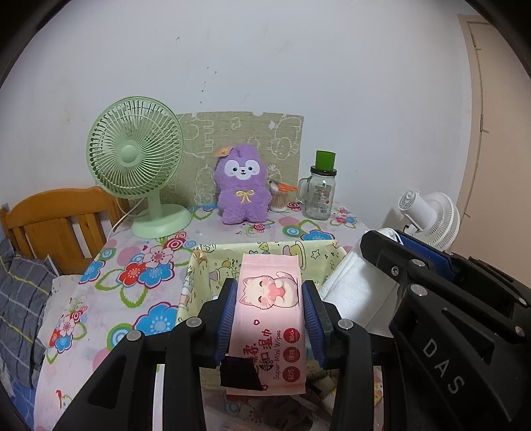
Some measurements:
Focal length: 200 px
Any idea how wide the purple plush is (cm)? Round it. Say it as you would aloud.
twelve centimetres
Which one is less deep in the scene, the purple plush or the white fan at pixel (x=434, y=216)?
the purple plush
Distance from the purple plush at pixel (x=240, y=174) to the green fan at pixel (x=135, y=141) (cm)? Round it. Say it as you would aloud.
twenty-seven centimetres
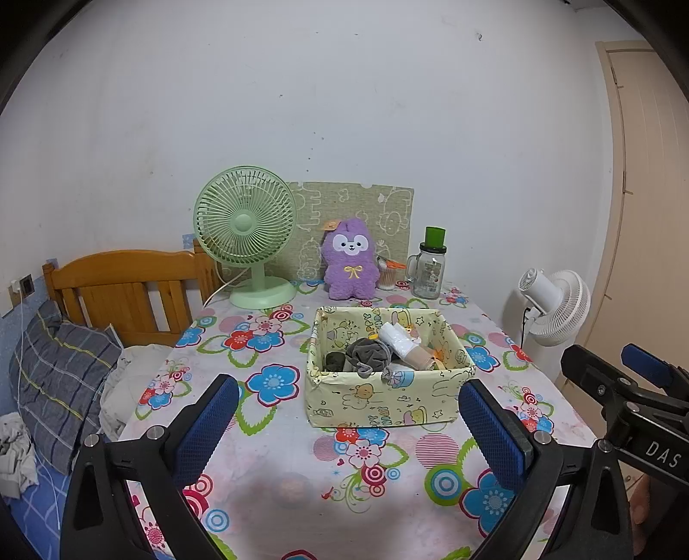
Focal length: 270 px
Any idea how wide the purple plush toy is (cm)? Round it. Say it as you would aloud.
twelve centimetres
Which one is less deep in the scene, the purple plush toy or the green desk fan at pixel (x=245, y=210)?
the green desk fan
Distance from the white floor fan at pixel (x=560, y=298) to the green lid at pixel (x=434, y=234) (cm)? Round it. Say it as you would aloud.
fifty-two centimetres
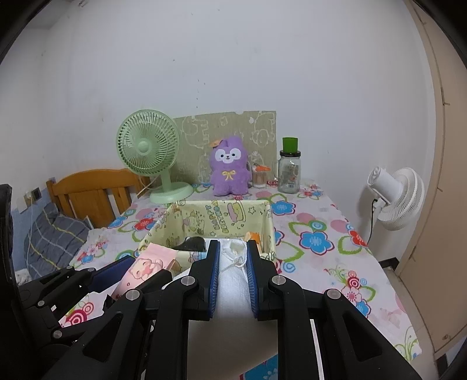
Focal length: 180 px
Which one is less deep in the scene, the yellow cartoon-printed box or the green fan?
the yellow cartoon-printed box
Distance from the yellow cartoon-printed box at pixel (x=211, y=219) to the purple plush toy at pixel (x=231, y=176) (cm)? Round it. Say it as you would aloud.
twenty-six centimetres
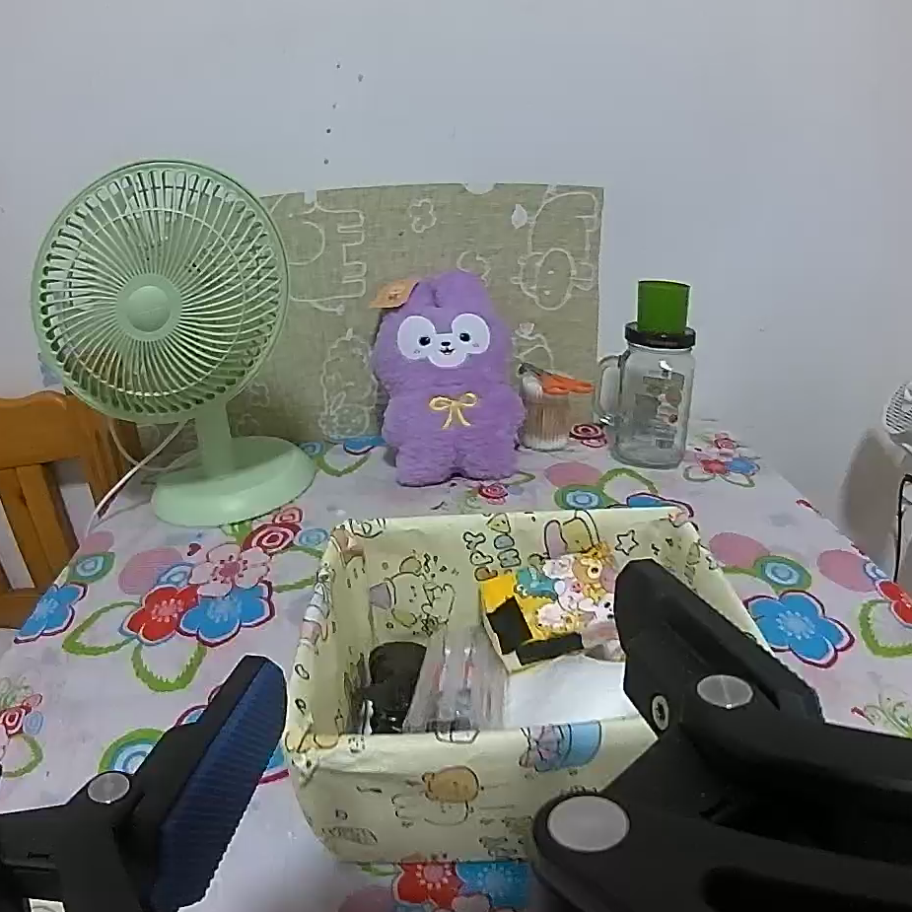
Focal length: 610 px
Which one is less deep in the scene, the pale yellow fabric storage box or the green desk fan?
the pale yellow fabric storage box
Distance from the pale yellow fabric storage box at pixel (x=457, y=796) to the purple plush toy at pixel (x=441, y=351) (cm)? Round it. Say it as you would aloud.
forty-four centimetres
